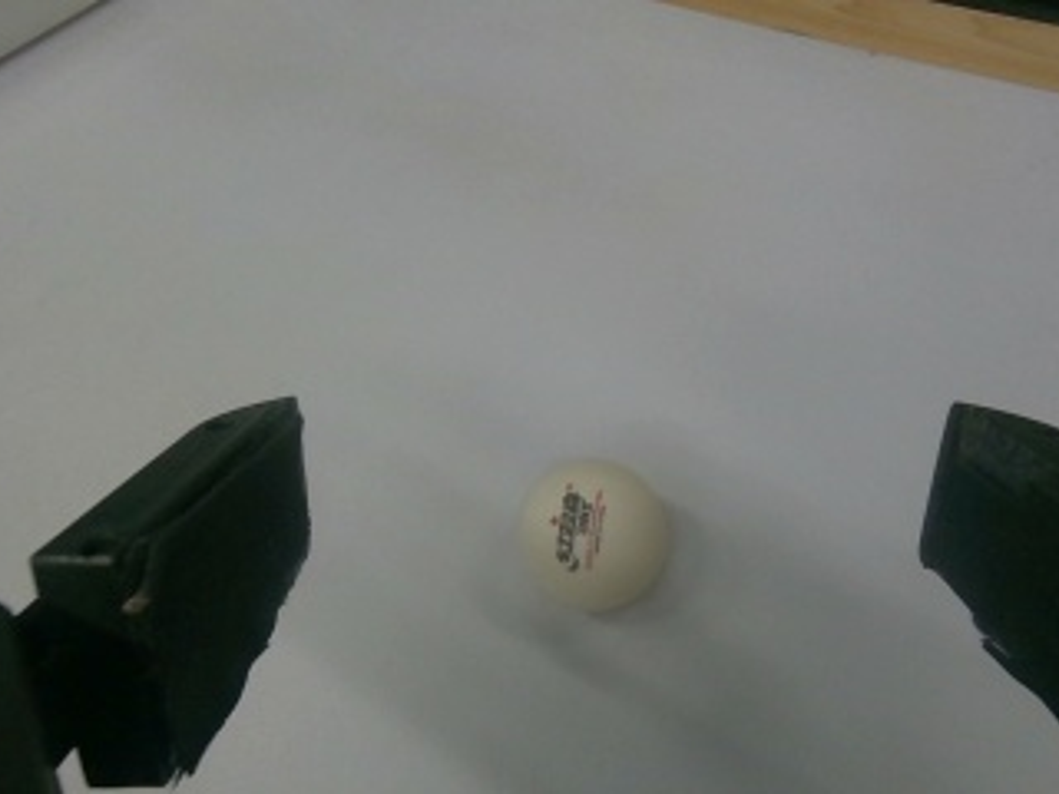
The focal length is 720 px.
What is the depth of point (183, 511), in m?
0.07
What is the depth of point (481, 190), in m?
0.31
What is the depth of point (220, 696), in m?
0.07
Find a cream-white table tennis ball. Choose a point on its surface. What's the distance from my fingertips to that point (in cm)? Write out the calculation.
Where the fingertips would meet: at (598, 438), depth ≈ 11.2 cm
Cream-white table tennis ball: at (594, 527), depth ≈ 17.5 cm
Ahead = object depth − fingertip depth = 17.5 − 11.2 = 6.3 cm
Right of the fingertips ≈ 0.4 cm
Down from the fingertips ≈ 2.5 cm
Distance = √(ahead² + right² + down²) = √(6.3² + 0.4² + 2.5²) = 6.8 cm
